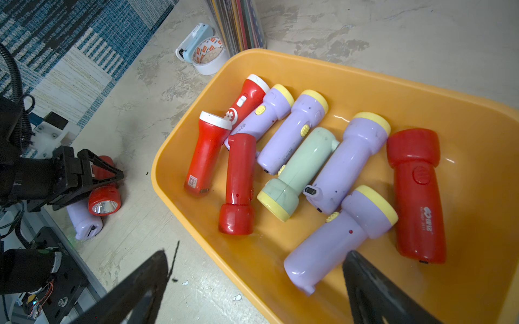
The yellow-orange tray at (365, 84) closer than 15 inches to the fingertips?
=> Yes
